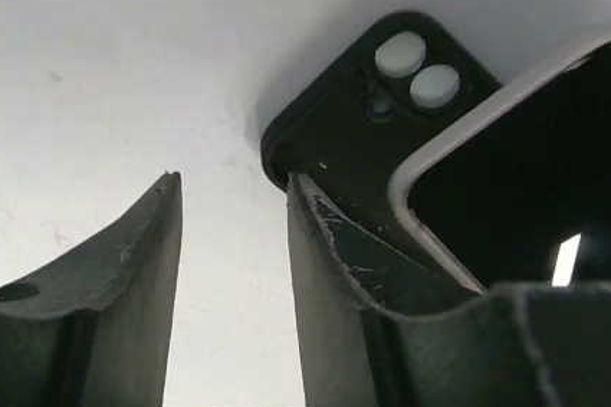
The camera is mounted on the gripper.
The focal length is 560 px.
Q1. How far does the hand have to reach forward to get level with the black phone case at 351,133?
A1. about 0.037 m

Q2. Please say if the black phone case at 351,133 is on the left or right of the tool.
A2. right

